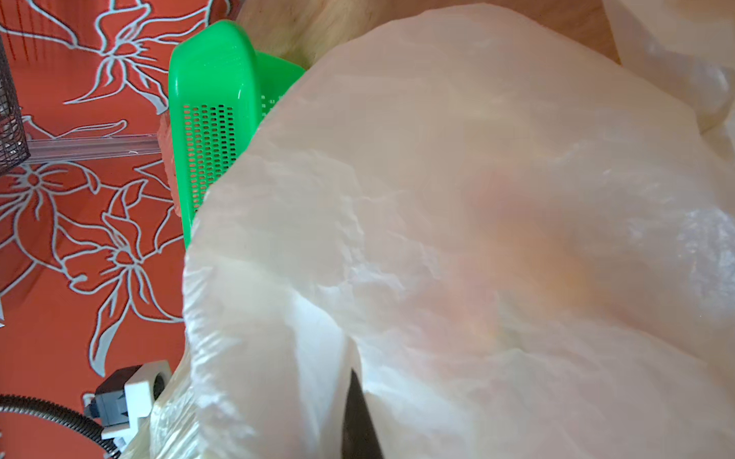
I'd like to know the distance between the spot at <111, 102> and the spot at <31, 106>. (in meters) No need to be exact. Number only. 0.12
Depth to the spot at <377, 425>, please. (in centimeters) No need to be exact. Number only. 12
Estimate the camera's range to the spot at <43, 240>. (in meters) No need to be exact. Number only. 0.64
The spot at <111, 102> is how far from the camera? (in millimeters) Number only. 608
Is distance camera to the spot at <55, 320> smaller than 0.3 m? no
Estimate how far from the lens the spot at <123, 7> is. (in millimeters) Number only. 422
